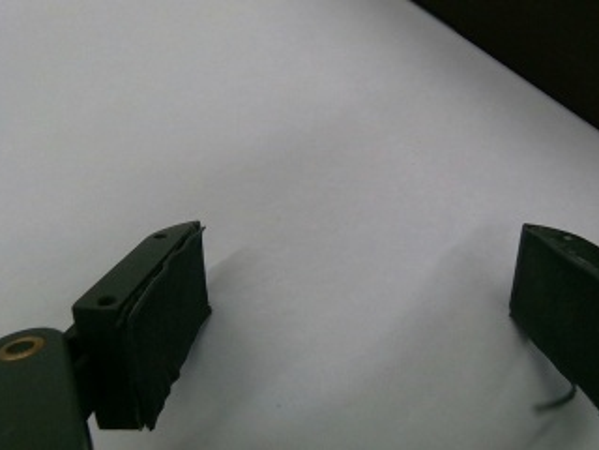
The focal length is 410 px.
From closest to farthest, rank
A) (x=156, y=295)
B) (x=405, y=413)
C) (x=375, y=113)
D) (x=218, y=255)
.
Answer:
(x=156, y=295) → (x=405, y=413) → (x=218, y=255) → (x=375, y=113)

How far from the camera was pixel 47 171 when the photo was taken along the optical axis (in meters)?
0.130

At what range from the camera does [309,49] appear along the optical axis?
5.91 inches

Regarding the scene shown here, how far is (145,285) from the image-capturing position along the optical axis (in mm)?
69

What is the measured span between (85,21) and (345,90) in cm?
10.8

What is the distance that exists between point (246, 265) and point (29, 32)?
133mm

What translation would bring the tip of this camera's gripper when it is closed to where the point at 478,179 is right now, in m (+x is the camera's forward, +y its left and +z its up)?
(0.007, -0.038, 0.021)

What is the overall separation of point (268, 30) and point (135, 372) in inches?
5.28

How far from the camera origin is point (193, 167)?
12.7 centimetres

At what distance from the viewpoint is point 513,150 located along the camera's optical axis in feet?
0.408

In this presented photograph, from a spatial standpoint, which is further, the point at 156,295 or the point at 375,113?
the point at 375,113

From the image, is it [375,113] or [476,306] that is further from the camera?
[375,113]

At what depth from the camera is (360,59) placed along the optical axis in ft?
0.480

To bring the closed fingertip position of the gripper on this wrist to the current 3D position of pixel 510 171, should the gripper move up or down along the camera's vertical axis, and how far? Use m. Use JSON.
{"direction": "up", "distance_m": 0.024}

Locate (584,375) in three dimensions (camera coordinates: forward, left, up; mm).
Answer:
(68, -51, -27)

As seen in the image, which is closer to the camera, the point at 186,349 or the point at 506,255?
the point at 186,349

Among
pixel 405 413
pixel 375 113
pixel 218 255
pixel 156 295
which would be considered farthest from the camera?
pixel 375 113

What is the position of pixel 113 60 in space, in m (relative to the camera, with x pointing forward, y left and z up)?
(0.152, 0.068, 0.060)

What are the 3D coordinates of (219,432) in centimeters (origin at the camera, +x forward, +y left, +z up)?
(9.3, 1.8, -4.7)

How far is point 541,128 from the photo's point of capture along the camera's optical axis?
12.8 cm

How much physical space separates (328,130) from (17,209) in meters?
0.096

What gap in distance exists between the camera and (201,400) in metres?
0.096

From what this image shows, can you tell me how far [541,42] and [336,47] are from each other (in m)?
0.069

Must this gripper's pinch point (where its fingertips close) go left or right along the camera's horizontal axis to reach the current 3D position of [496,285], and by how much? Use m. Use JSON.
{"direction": "right", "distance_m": 0.036}

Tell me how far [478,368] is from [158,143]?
0.113m

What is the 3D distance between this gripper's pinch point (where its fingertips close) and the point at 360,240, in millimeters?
3

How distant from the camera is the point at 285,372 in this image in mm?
98
